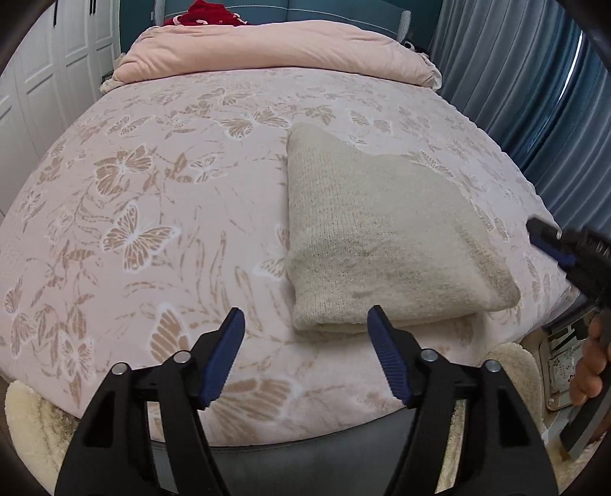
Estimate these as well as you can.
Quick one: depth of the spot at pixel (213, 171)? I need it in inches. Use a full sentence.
Along the camera's viewing axis, the spot at pixel (213, 171) is 12.5 inches out.
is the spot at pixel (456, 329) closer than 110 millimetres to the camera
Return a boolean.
false
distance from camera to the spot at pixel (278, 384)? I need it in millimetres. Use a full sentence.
The z-distance from the camera to the spot at pixel (278, 384) is 178 millimetres.
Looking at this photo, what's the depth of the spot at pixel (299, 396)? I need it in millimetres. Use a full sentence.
The spot at pixel (299, 396) sits 176 millimetres from the camera.
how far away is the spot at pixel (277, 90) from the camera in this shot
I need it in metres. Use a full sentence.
The spot at pixel (277, 90) has a depth from the camera of 0.560 metres.
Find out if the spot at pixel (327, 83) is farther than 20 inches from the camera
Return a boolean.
true
